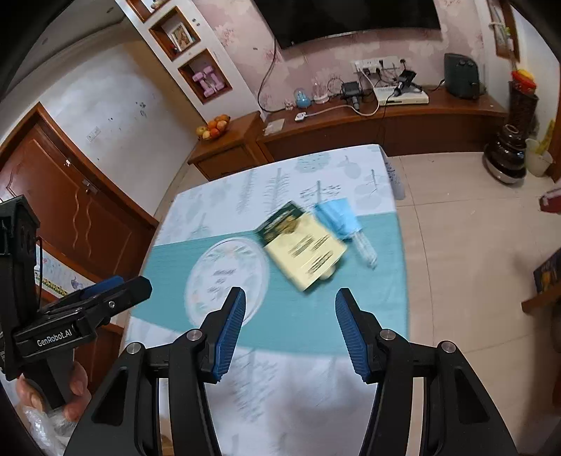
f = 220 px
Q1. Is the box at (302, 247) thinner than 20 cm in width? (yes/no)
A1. yes

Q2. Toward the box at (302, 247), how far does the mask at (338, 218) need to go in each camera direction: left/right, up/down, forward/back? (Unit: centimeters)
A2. 6.6 left, 5.1 down and 1.8 back

